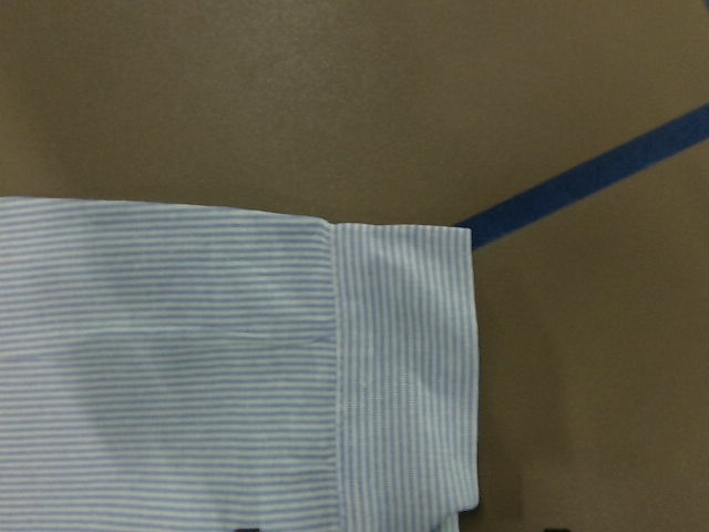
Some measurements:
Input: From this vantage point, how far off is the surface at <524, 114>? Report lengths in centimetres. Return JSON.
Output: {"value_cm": 16.2}
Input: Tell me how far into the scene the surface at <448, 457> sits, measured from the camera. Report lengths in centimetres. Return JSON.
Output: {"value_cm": 15.5}
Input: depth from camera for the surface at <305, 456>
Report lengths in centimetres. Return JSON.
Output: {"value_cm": 15.8}
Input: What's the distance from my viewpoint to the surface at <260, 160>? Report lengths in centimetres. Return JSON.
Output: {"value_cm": 16.7}
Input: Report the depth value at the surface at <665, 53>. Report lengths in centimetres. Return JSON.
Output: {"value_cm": 16.0}
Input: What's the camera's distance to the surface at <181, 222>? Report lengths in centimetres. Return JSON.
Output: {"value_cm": 16.3}
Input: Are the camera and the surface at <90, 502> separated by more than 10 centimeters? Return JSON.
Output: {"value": true}
